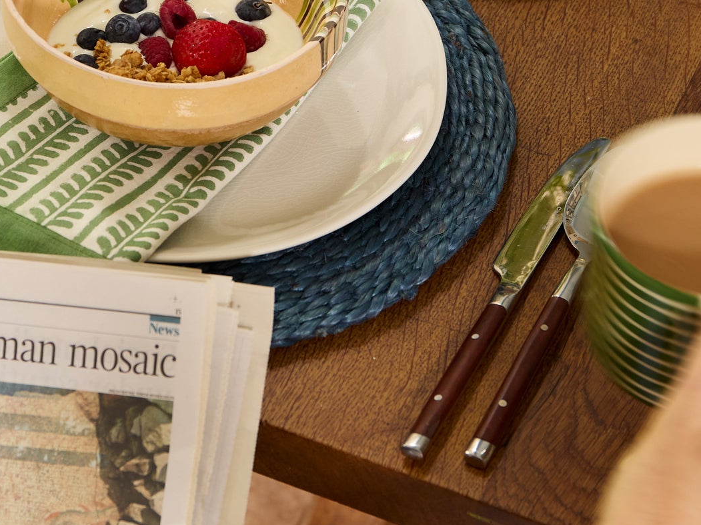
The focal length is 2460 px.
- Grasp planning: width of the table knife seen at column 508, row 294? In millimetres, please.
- Somewhere near 16 millimetres.
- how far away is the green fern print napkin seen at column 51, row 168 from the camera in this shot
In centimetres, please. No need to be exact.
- The camera is 120 centimetres from the green fern print napkin seen at column 51, row 168.
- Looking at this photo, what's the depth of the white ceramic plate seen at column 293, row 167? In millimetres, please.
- 1222 millimetres, roughly.
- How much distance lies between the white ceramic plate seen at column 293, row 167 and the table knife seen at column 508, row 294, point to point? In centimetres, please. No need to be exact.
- It comes to 13 centimetres.
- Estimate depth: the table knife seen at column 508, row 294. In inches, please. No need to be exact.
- Approximately 46 inches.
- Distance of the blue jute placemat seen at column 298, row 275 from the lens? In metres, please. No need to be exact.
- The depth is 1.18 metres.
